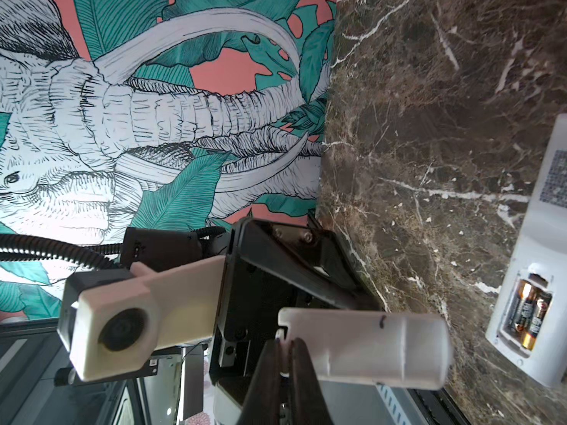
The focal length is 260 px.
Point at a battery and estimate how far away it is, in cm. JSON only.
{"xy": [543, 299], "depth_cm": 19.1}
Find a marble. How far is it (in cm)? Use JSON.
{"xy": [471, 50], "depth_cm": 25.7}
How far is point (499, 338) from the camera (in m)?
0.217
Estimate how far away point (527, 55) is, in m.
0.210
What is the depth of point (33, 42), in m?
0.511
